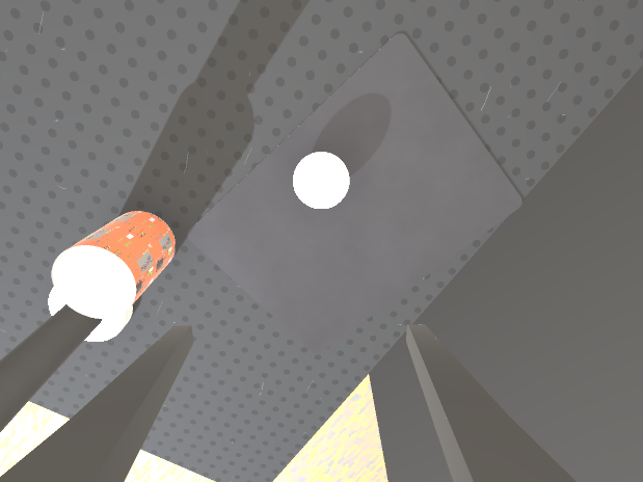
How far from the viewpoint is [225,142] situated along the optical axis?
0.394 metres

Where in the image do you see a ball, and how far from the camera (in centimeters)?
(321, 180), 35.0 centimeters

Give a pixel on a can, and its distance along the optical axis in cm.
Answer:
[113,265], 32.3 cm

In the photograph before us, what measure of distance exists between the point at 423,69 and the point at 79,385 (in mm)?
583

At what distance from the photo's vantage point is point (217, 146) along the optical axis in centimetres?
39.5

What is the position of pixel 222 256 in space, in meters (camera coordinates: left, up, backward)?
(0.116, -0.018, -0.439)

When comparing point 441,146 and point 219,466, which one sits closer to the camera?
point 441,146

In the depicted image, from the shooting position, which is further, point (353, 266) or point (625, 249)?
point (625, 249)

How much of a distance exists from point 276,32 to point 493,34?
0.677 feet

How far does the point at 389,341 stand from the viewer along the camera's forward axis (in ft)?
1.598

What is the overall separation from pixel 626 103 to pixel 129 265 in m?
0.997

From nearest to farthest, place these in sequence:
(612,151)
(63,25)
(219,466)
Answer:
(63,25) → (219,466) → (612,151)

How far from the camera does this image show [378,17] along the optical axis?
0.353 metres

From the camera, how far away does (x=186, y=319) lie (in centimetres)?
47.2

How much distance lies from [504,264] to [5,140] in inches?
35.52

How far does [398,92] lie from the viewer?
376mm

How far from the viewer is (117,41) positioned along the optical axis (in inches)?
14.10

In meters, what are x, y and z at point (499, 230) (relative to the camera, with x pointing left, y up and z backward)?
(-0.447, 0.027, -0.952)

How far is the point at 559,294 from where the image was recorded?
692 mm
